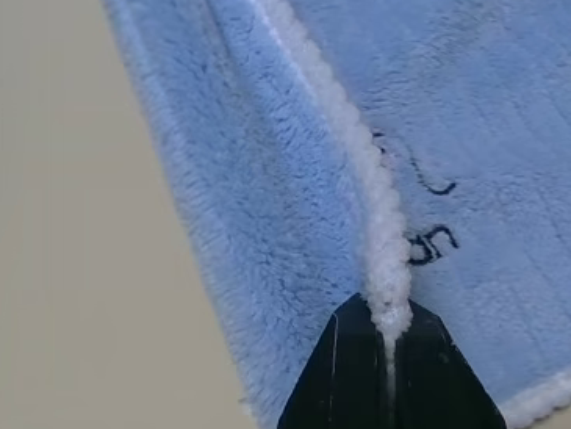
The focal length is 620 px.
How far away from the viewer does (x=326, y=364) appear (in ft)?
0.330

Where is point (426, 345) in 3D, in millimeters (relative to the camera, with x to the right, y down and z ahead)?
(24, 22, 102)

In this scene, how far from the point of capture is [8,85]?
193mm

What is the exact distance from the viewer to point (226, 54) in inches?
7.01

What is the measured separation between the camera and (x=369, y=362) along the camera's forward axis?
0.324 feet

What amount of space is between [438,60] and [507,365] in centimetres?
10.0

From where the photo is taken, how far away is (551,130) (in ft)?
0.658

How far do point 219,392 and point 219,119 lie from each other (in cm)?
7.4

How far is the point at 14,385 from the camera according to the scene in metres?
0.158

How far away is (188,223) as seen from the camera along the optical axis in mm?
170

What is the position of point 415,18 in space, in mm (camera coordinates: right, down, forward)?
(44, -65, 209)

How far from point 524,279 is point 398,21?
0.309ft

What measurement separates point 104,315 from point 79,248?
0.021 m

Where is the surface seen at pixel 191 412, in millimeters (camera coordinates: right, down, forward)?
(-25, 52, 159)

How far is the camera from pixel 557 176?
0.635ft

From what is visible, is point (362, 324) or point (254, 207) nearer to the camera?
point (362, 324)

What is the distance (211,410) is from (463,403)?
88 mm

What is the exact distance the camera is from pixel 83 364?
16.2cm

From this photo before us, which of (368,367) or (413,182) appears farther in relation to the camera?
(413,182)

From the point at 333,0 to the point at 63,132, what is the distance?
0.317ft
